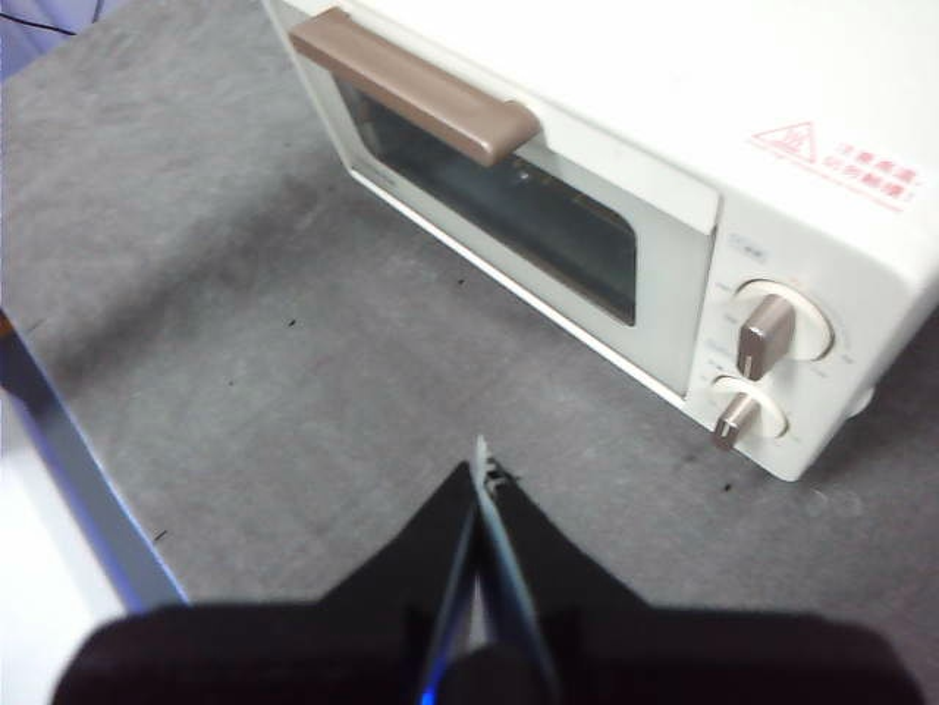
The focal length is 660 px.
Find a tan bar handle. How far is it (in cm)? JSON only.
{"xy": [480, 125], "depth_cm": 25.8}
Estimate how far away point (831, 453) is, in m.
0.36
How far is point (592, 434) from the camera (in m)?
0.39
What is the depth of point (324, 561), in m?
0.38
